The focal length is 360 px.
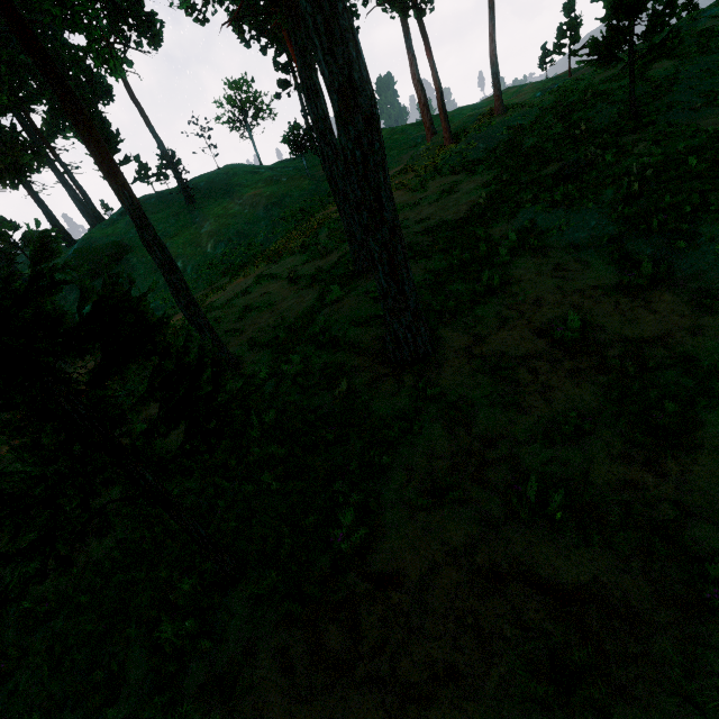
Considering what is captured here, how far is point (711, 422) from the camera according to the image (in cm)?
459

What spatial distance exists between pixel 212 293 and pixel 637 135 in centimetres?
2754

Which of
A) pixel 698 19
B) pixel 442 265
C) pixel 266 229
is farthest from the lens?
pixel 266 229

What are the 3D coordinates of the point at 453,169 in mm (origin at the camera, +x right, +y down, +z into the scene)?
(6336, -12861, 24281)

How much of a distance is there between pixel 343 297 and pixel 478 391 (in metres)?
6.20

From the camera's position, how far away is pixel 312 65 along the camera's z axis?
1119 centimetres

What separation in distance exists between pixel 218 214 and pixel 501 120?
29669mm

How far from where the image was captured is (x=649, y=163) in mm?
9914

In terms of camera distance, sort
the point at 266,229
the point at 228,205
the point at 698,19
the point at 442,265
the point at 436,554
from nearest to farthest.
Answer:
the point at 436,554 < the point at 442,265 < the point at 698,19 < the point at 266,229 < the point at 228,205

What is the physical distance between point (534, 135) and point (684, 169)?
1354 centimetres

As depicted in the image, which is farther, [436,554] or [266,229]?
[266,229]

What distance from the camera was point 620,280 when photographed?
25.8 feet

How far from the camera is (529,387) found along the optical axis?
645cm

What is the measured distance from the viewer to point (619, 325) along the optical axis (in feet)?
22.6

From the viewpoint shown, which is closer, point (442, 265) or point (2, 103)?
point (442, 265)

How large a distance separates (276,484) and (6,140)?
74410 millimetres

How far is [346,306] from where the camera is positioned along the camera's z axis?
36.0 ft

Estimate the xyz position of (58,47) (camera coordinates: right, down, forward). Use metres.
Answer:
(-40.46, -41.98, 48.41)

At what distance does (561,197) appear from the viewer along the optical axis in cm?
1140

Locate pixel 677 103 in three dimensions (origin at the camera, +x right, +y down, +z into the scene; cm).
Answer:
(1293, -1038, 1459)

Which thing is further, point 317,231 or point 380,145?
point 317,231

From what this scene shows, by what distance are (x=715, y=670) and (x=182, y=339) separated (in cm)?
1916

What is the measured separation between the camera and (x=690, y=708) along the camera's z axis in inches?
115
